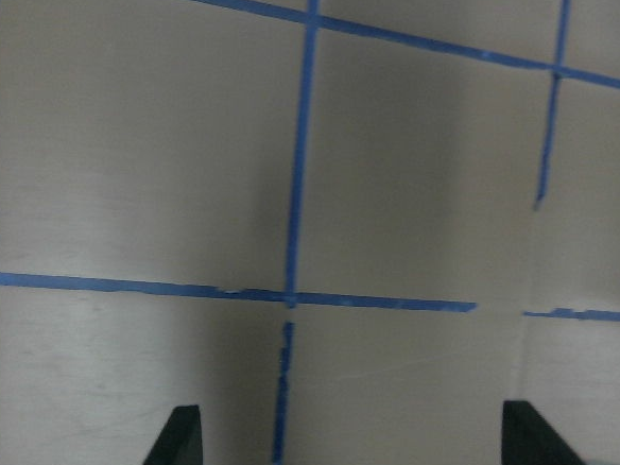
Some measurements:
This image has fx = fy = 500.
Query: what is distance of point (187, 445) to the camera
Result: Around 121 mm
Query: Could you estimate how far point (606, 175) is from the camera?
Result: Around 496 mm
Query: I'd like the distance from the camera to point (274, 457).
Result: Around 455 mm
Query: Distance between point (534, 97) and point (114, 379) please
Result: Around 456 mm
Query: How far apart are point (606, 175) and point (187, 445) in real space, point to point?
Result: Around 511 mm
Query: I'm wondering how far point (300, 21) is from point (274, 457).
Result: Around 385 mm
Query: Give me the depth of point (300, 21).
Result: Around 413 mm
